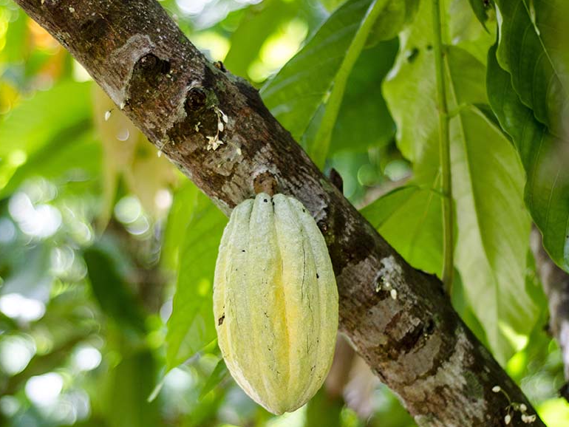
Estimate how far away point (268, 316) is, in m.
0.731
